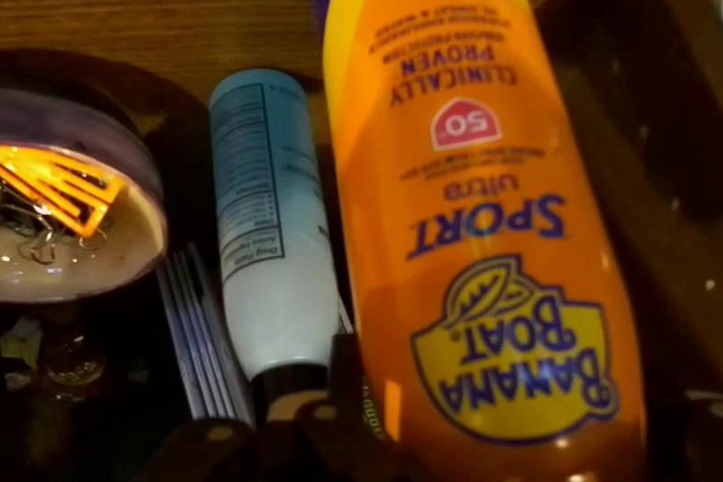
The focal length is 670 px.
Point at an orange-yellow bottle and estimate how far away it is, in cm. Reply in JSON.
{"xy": [496, 330], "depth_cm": 12.7}
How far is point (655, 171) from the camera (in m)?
0.236
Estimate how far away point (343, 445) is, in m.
0.111
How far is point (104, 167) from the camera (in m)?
0.225
